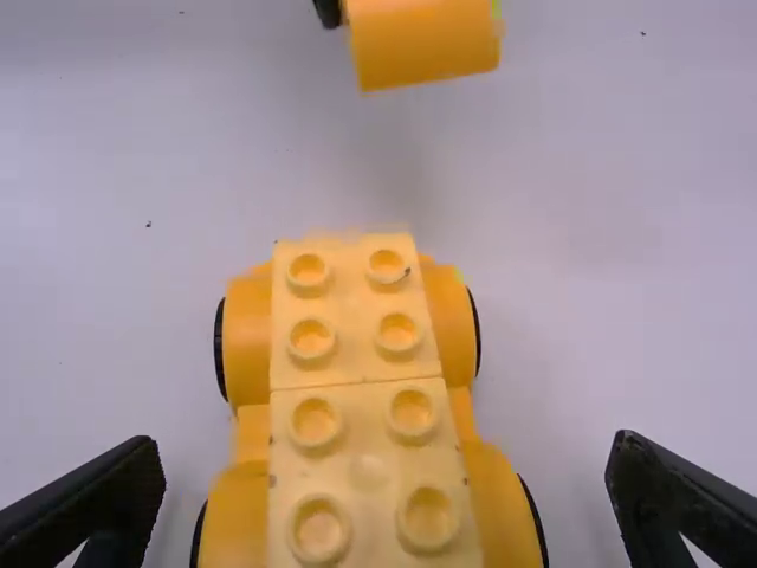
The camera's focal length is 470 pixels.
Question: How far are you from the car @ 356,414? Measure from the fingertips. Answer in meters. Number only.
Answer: 0.020

